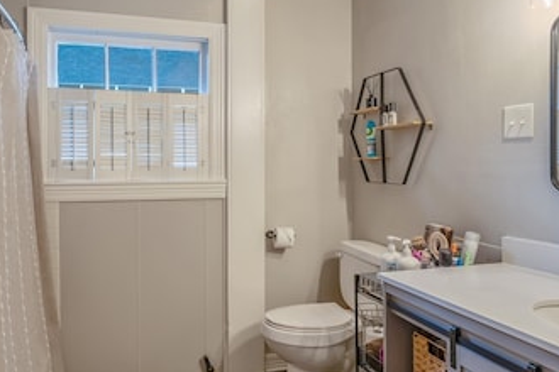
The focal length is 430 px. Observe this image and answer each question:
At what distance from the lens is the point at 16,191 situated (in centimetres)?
149

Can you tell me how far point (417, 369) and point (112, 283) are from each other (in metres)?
1.52

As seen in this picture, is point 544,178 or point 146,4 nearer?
point 544,178

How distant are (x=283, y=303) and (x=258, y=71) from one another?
1.36 metres

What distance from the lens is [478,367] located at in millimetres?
1201

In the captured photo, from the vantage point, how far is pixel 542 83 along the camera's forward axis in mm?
1634

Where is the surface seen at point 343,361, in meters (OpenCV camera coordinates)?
(0.28, 0.84, 2.13)

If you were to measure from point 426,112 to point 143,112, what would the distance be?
144cm

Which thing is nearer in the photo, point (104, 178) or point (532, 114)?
point (532, 114)

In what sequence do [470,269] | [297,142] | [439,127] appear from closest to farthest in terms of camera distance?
[470,269] < [439,127] < [297,142]

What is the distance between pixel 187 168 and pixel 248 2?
1.00m

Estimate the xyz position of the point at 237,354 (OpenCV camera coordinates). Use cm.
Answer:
(-26, 96, 244)

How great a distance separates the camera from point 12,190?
1.44 m

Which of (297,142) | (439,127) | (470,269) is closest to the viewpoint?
(470,269)

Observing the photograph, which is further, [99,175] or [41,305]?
[99,175]

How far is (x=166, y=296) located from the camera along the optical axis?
2.32m

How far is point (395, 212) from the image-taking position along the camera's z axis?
2352 mm

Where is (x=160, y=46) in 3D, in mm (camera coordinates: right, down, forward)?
(-699, -802, 2379)

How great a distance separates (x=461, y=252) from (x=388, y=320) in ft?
1.56

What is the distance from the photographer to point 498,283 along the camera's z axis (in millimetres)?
1454

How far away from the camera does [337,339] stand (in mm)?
2052

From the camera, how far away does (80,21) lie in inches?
83.2

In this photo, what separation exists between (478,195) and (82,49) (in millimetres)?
2078
